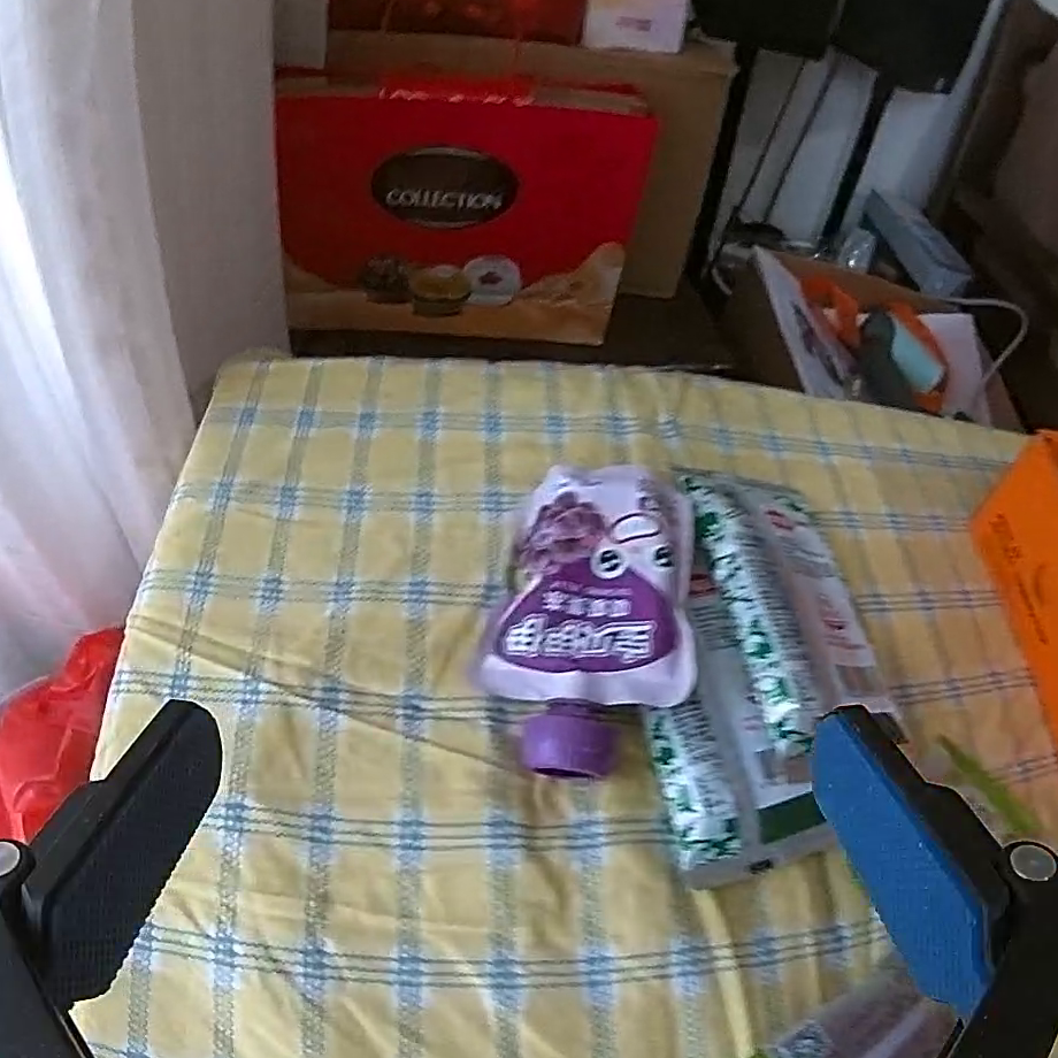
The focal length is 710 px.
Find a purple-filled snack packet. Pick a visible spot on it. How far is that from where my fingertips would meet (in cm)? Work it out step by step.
Where the fingertips would meet: pixel (512, 690), depth ~ 13.1 cm
Purple-filled snack packet: pixel (592, 628), depth ~ 24.4 cm
Ahead = object depth - fingertip depth = 24.4 - 13.1 = 11.3 cm
Right of the fingertips ~ 2.8 cm
Down from the fingertips ~ 0.8 cm
Distance = sqrt(ahead**2 + right**2 + down**2) = sqrt(11.3**2 + 2.8**2 + 0.8**2) = 11.7 cm
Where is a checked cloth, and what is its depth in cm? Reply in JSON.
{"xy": [427, 997], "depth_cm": 17.6}
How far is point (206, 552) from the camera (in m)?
0.272
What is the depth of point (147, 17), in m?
0.220
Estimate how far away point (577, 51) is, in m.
0.518
